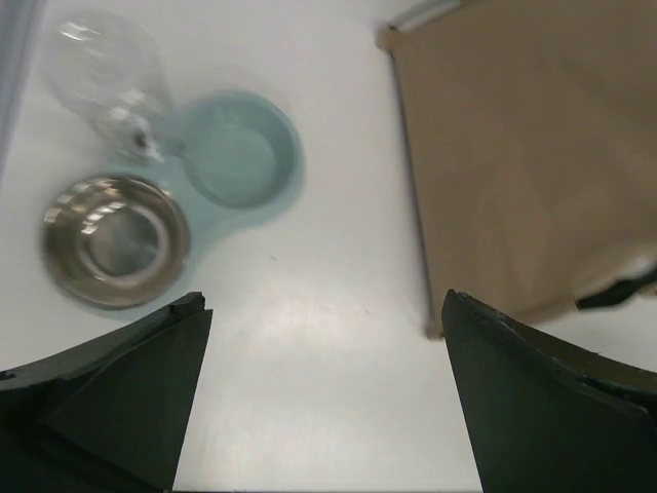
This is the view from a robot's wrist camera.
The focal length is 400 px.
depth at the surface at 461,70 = 44.5 cm.
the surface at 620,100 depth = 34.3 cm.
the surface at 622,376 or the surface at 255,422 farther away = The surface at 255,422.
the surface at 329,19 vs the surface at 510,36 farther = The surface at 329,19.
